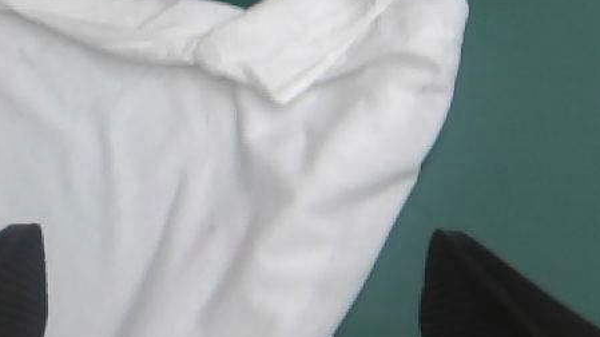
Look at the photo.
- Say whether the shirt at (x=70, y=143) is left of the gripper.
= yep
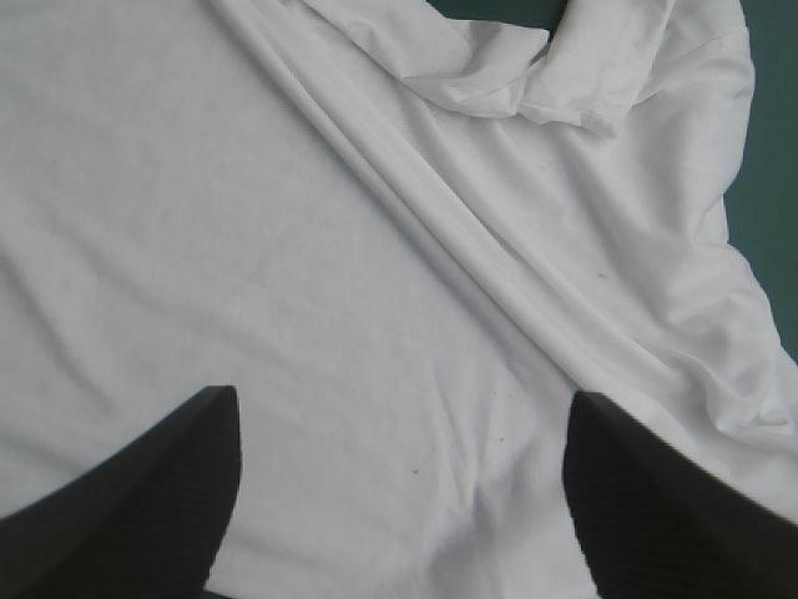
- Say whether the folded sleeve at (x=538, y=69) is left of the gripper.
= nope
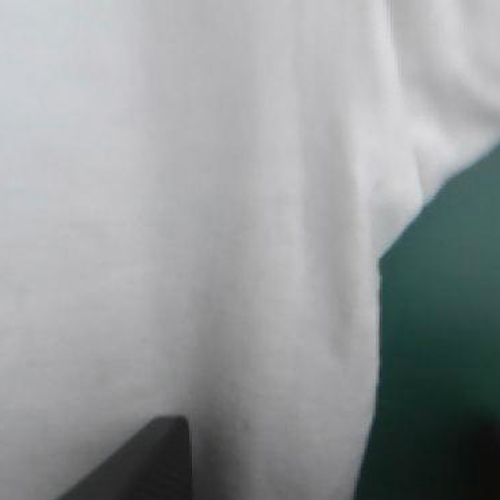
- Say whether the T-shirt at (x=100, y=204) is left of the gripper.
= yep
